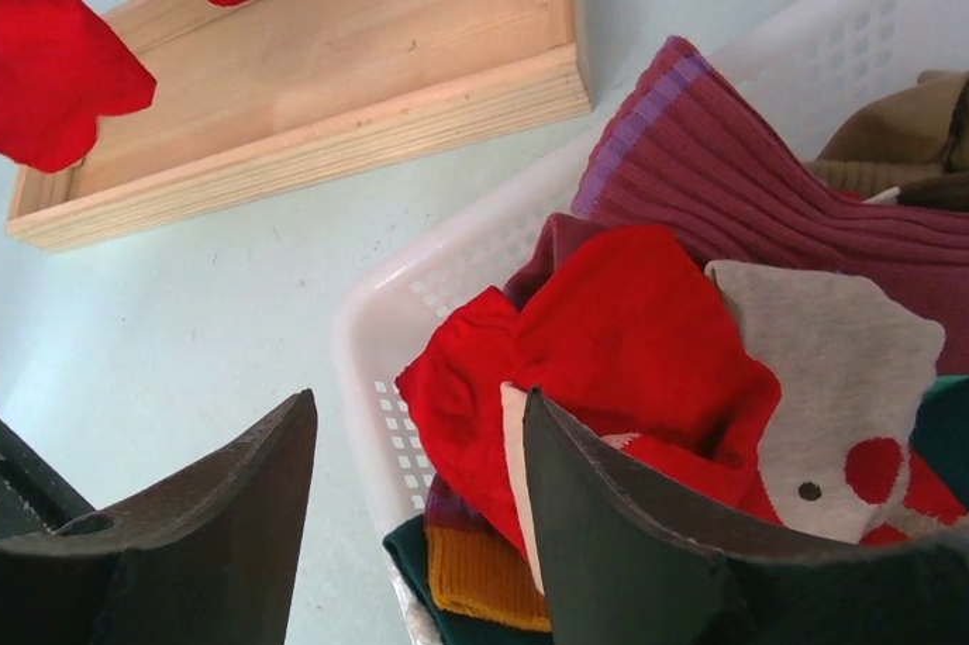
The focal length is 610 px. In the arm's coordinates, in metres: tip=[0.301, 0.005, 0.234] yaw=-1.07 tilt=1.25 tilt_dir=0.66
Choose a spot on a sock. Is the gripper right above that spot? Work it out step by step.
Sock: at (695, 169)
Going straight down, the gripper lands at: (593, 481)
Error right in the picture ≈ 0.073 m
Error up in the picture ≈ 0.108 m
Picture right, in the arm's axes = (cos(yaw), sin(yaw)) = (cos(-1.07), sin(-1.07)) = (0.480, -0.877)
Picture up, in the arm's axes = (-sin(yaw), cos(yaw)) = (0.877, 0.480)
Move = error right × picture right + error up × picture up = 0.073 × (0.480, -0.877) + 0.108 × (0.877, 0.480) = (0.130, -0.012) m
Target = tip + move = (0.301, 0.005) + (0.130, -0.012) = (0.431, -0.007) m
Distance to move = √(0.130² + (-0.012)²) = 0.131 m
Lined up (within 0.02 m)? 0.131 ≥ 0.02, so no
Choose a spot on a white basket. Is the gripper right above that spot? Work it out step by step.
White basket: at (835, 52)
Going straight down, the gripper lands at: (593, 481)
Error right in the picture ≈ 0.138 m
Error up in the picture ≈ 0.172 m
Picture right, in the arm's axes = (cos(yaw), sin(yaw)) = (cos(-1.07), sin(-1.07)) = (0.480, -0.877)
Picture up, in the arm's axes = (-sin(yaw), cos(yaw)) = (0.877, 0.480)
Move = error right × picture right + error up × picture up = 0.138 × (0.480, -0.877) + 0.172 × (0.877, 0.480) = (0.217, -0.038) m
Target = tip + move = (0.301, 0.005) + (0.217, -0.038) = (0.518, -0.033) m
Distance to move = √(0.217² + (-0.038)²) = 0.220 m
Lined up (within 0.02 m)? 0.220 ≥ 0.02, so no
